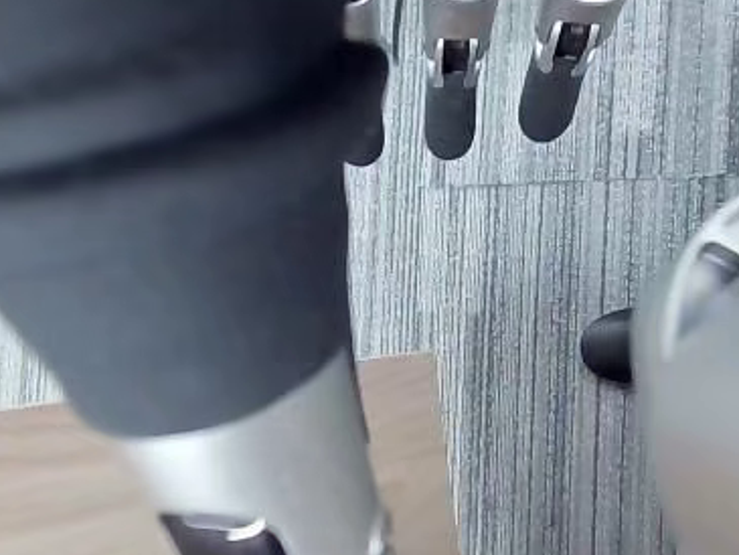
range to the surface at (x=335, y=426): 7.0 centimetres.
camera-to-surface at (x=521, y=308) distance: 64.2 centimetres.
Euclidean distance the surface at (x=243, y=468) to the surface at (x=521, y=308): 60.5 centimetres.
